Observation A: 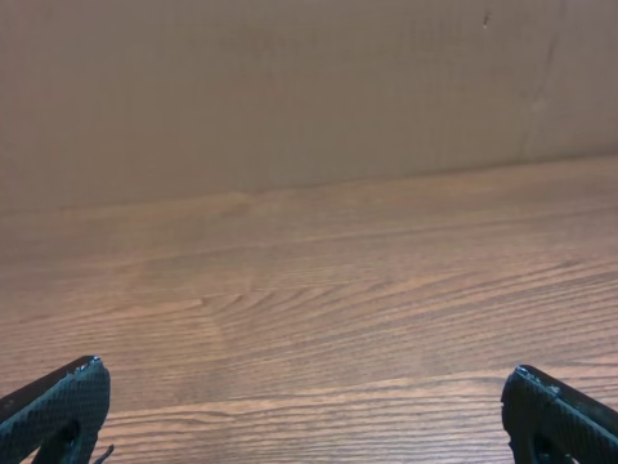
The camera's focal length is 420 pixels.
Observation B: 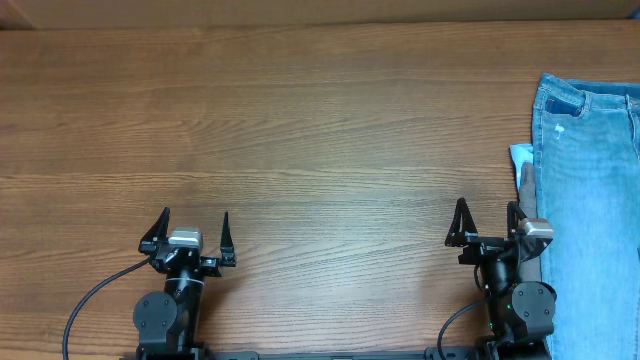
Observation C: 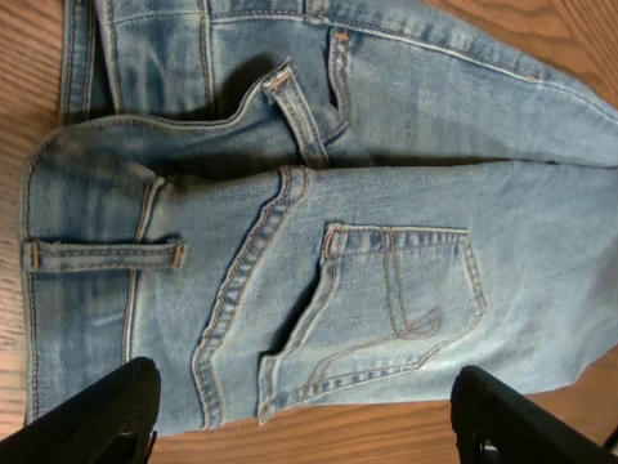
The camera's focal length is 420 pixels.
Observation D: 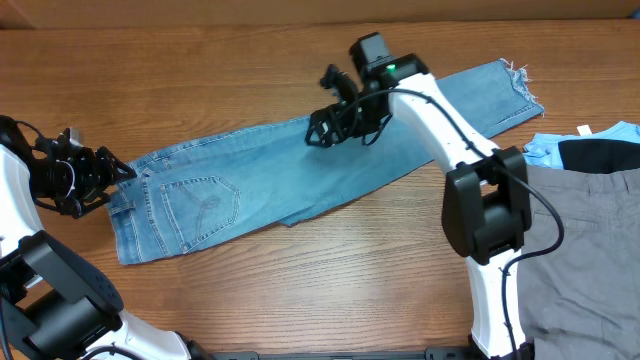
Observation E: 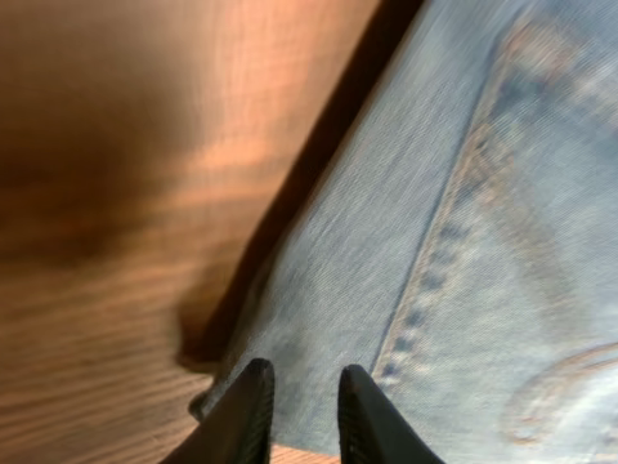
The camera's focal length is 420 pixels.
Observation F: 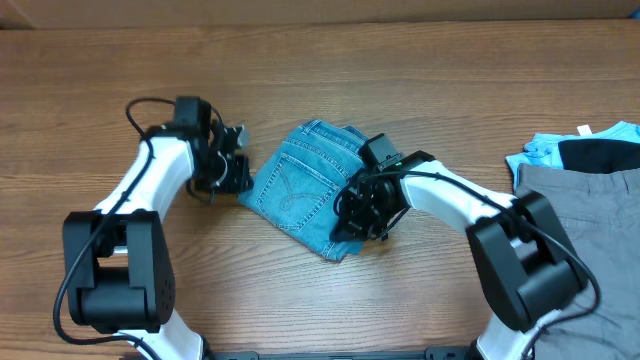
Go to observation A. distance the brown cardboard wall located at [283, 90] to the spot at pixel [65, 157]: 12.4in
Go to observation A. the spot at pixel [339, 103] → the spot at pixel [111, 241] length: 13.4in
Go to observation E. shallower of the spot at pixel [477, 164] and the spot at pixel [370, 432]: the spot at pixel [370, 432]
